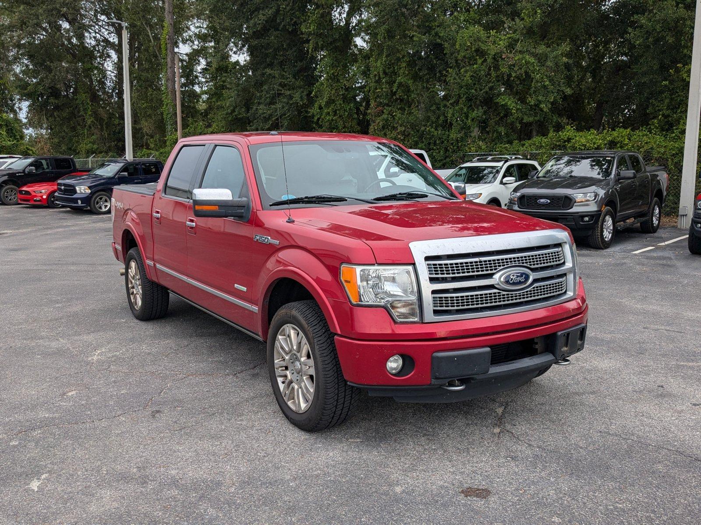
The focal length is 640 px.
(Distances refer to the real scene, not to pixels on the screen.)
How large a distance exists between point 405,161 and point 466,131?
19541mm

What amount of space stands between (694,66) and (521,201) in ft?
19.8

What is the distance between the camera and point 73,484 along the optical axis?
3.41m

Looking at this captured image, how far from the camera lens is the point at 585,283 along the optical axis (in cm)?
895

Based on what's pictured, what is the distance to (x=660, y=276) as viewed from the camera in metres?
9.45

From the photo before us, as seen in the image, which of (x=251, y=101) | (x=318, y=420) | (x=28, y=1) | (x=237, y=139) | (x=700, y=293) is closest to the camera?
(x=318, y=420)

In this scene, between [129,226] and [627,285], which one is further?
[627,285]

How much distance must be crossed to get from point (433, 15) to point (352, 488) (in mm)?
23259

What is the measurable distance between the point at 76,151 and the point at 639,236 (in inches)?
1797

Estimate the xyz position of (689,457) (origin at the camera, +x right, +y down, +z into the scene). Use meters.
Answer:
(1.93, 1.11, 3.64)

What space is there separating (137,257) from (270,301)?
2847mm

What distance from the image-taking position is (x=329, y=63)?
29719mm

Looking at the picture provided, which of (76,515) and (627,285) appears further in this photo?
(627,285)

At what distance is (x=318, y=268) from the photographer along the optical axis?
3822 millimetres

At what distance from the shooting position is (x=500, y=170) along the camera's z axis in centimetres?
1631

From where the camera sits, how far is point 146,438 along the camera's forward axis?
3982 millimetres

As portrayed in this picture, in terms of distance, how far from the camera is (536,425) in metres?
4.13

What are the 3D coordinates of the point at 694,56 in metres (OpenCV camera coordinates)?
(7.94, -4.76, 14.78)

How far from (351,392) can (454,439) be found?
0.71m

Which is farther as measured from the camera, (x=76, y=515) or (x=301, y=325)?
(x=301, y=325)

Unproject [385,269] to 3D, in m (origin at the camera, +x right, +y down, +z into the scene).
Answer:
(0.20, 0.04, 3.58)

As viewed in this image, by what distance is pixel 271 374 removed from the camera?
4.32 m

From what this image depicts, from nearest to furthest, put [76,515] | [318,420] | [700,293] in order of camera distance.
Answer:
[76,515], [318,420], [700,293]
